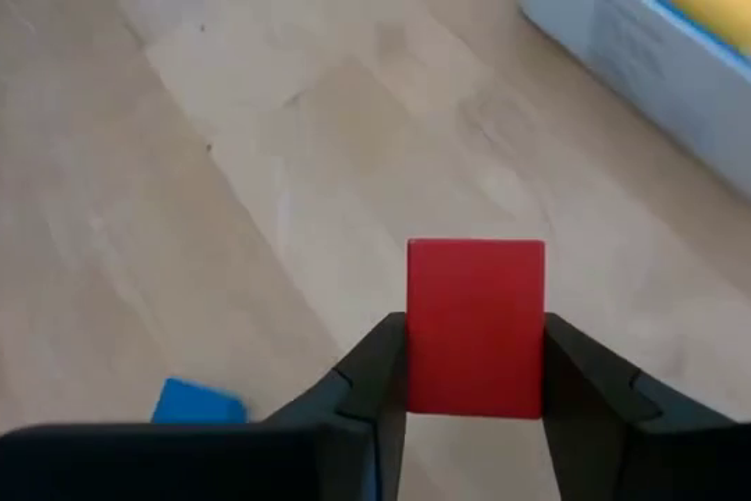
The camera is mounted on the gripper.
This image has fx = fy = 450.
[request] I'm about to grab the red block seen at <474, 312>. How wide is it?
[reply] Maybe 2.9 cm.
[request] The red block seen at <474, 312> and the blue block seen at <196, 404>: which is further from the camera?
[reply] I think the blue block.
[request] Distance, the blue block seen at <196, 404> to the red block seen at <474, 312>?
[reply] I get 13.7 cm.
